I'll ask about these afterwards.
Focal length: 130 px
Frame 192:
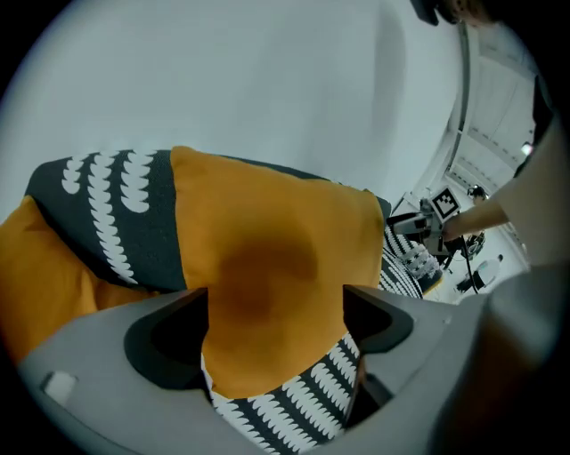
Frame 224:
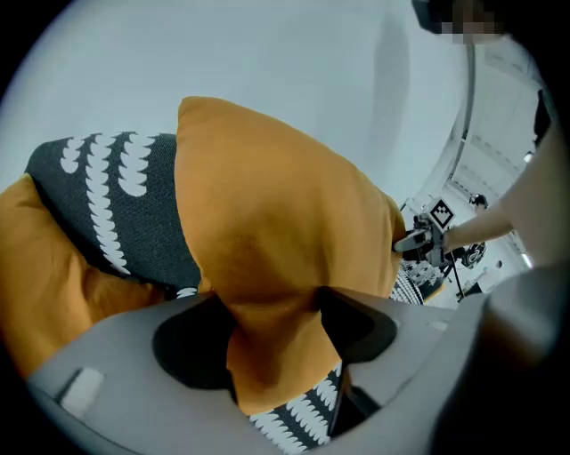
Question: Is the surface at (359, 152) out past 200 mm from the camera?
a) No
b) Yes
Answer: b

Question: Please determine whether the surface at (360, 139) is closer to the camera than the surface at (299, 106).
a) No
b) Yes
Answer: a

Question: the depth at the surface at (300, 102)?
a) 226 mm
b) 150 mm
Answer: a

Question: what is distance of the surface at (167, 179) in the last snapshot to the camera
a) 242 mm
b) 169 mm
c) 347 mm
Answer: b

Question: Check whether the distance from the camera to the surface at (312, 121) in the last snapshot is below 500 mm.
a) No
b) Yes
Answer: b

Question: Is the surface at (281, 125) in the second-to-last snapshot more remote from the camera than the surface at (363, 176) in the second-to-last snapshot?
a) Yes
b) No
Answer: b

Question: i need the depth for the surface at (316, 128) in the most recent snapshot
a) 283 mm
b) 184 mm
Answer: a

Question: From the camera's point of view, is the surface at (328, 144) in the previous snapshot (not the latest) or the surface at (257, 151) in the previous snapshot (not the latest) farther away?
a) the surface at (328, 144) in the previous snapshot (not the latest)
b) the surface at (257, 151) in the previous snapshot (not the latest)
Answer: a

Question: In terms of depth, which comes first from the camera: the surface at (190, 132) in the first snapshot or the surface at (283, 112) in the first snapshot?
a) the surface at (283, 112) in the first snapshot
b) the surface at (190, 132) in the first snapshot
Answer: b

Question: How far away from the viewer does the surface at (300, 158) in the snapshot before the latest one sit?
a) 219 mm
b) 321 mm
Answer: b

